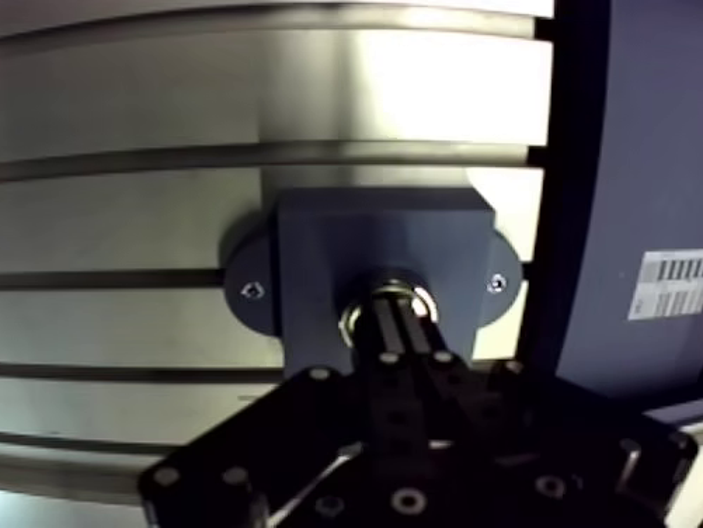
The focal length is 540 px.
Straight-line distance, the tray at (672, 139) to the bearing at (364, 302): 15 centimeters.
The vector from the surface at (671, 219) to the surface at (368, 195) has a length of 14 centimeters.
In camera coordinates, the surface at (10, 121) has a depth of 17 centimeters.
